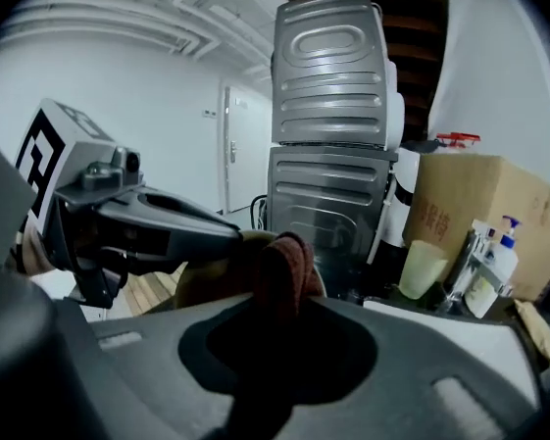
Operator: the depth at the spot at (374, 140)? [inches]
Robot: 17.0
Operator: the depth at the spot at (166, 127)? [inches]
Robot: 51.8
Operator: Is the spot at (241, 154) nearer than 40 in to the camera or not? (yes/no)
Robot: no
